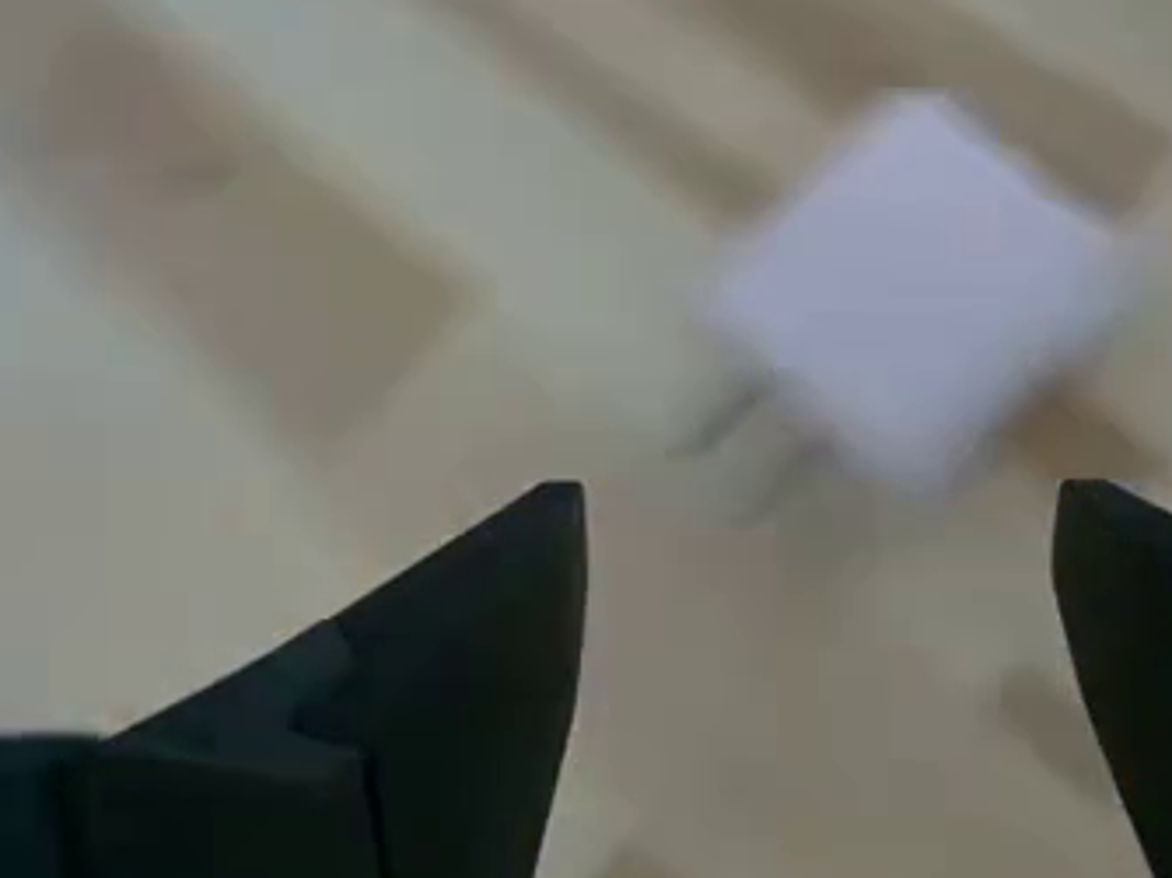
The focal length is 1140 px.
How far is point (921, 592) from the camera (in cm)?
15.8
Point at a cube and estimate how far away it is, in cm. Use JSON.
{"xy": [925, 334], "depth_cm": 14.4}
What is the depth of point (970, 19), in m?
0.189
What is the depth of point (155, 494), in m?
0.184
